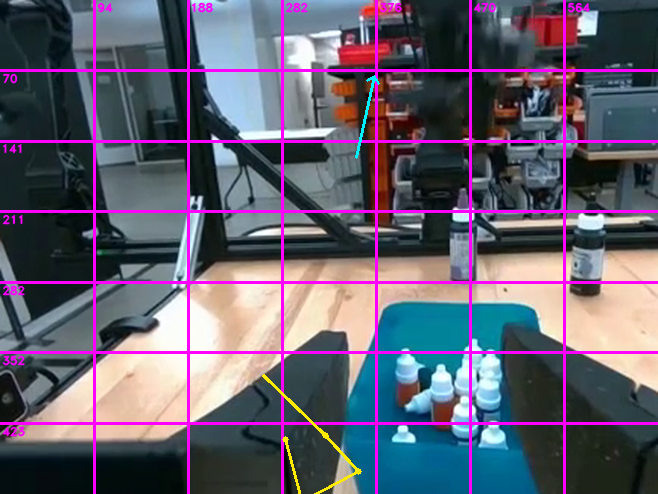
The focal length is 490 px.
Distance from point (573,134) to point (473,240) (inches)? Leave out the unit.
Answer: 86.9
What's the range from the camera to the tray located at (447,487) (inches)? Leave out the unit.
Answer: 10.8
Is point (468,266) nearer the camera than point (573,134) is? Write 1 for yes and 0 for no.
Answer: 1
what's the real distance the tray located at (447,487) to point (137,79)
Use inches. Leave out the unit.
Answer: 197.6
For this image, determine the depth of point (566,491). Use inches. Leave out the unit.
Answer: 2.9
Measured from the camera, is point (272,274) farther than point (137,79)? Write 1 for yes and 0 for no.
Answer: 0
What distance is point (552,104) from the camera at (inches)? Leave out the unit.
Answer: 94.2
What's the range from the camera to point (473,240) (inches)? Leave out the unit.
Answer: 25.4
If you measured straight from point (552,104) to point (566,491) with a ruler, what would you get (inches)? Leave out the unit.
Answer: 105.3
